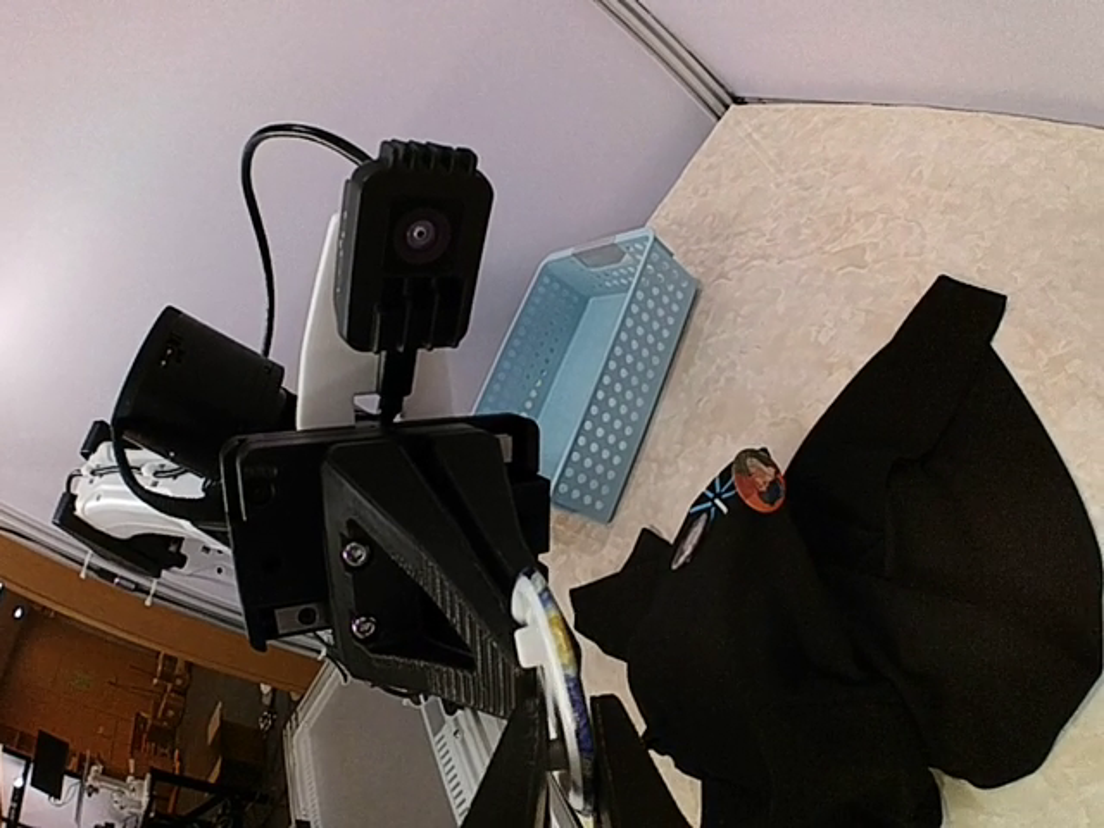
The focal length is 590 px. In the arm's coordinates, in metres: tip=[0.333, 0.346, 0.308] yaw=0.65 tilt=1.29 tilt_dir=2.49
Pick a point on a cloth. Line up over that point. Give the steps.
Cloth: pixel (868, 628)
Spot straight below the gripper: (898, 759)
Gap right in the picture ≈ 0.000 m
Gap up in the picture ≈ 0.076 m
Picture right, in the arm's axes = (cos(yaw), sin(yaw)) = (cos(0.65), sin(0.65)) = (0.796, 0.605)
Picture up, in the arm's axes = (-sin(yaw), cos(yaw)) = (-0.605, 0.796)
Move = gap right * picture right + gap up * picture up = 0.000 * (0.796, 0.605) + 0.076 * (-0.605, 0.796) = (-0.046, 0.060) m
Goal = tip + move = (0.333, 0.346) + (-0.046, 0.060) = (0.287, 0.406) m
Distance to move = sqrt((-0.046)^2 + 0.060^2) = 0.076 m
Lined up before moving (within 0.02 m)? 0.076 >= 0.02, so no
